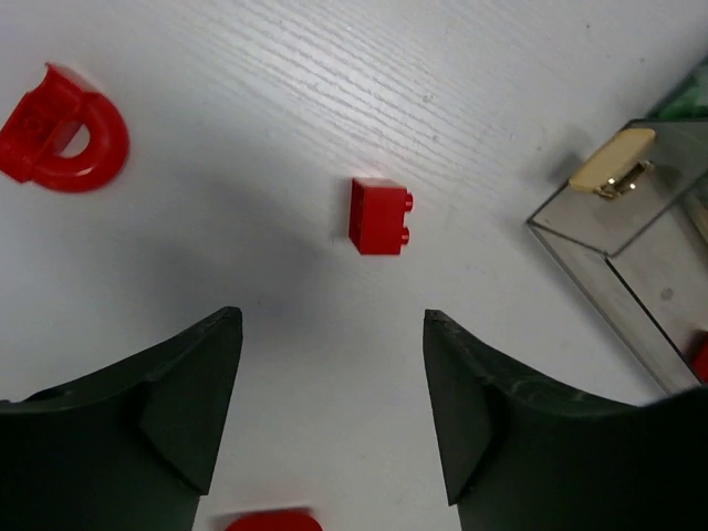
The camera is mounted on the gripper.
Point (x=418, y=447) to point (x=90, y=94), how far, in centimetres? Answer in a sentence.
In the real scene, point (x=418, y=447) and point (x=90, y=94) are separated by 26.4 centimeters, point to point.
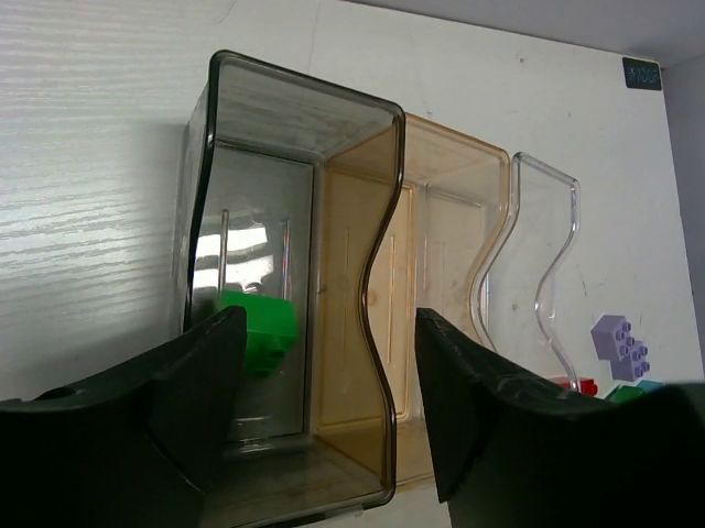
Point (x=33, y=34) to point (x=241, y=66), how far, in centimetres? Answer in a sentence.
In the real scene, point (x=33, y=34) and point (x=241, y=66) are separated by 9.0 centimeters, point to point.
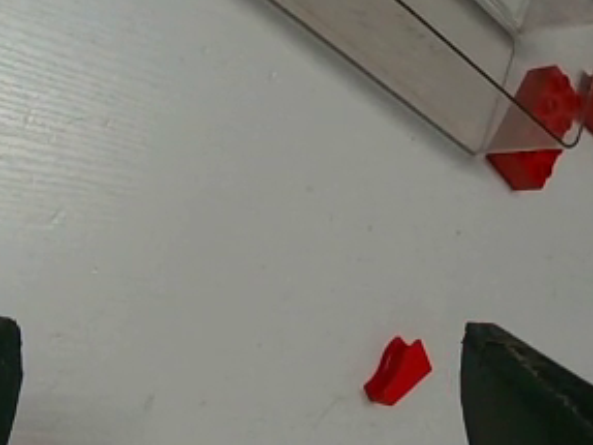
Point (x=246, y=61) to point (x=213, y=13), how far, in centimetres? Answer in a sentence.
In the real scene, point (x=246, y=61) and point (x=213, y=13) are separated by 2.5 centimeters, point to point.
